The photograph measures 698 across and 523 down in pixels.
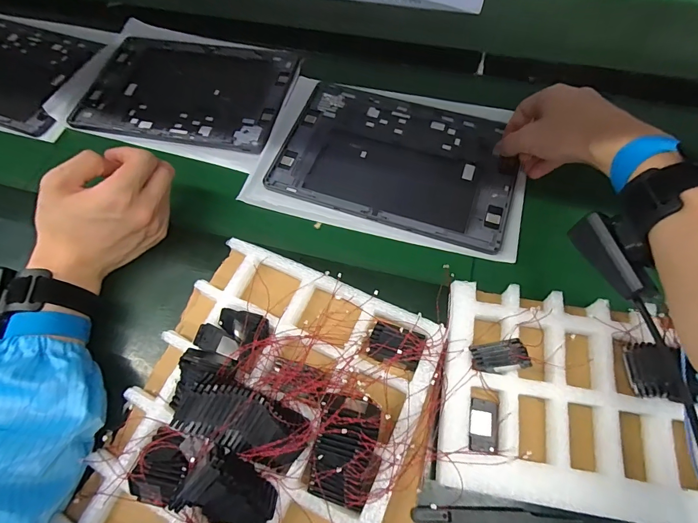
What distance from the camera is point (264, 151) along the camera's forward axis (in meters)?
0.425

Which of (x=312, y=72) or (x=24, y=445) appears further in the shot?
(x=312, y=72)

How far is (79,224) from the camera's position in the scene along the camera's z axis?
0.308 m

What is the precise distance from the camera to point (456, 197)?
0.393 metres

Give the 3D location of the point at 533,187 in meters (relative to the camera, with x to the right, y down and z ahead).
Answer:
(0.194, -0.078, 0.393)

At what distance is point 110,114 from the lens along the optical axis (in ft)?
1.547

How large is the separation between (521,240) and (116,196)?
1.206 ft

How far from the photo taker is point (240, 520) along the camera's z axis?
0.244 m

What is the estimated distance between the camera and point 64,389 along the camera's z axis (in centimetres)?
27.1

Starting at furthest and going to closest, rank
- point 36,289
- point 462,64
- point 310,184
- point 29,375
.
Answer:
1. point 462,64
2. point 310,184
3. point 36,289
4. point 29,375

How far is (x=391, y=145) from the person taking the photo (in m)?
0.430

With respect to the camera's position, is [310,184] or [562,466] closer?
[562,466]

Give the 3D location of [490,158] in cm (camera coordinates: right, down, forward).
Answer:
(15.6, -11.4, 41.1)

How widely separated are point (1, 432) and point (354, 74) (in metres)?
0.482

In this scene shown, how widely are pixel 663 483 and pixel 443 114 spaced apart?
39.1cm

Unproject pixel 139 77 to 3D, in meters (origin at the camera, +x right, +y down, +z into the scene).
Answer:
(-0.280, -0.247, 0.501)

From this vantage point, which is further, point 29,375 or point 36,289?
point 36,289

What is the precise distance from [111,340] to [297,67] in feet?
1.255

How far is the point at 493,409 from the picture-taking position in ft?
0.950

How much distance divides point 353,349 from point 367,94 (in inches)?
12.77

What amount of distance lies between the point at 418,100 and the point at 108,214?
0.358 meters

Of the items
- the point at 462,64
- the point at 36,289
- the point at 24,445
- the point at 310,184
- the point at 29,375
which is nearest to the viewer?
the point at 24,445

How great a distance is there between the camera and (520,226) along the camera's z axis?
0.374 meters
